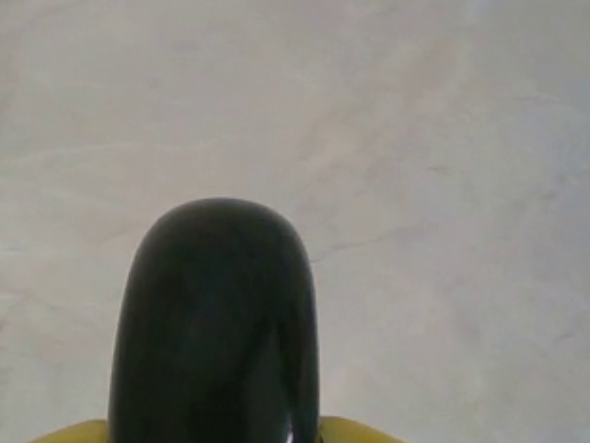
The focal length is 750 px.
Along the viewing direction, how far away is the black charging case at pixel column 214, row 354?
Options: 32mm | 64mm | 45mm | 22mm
64mm
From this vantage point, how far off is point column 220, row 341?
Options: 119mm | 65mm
65mm
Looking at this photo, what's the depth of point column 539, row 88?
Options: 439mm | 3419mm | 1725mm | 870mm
439mm
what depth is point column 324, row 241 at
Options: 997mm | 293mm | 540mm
293mm
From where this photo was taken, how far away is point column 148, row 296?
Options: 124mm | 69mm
69mm
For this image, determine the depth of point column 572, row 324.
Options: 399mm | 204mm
399mm
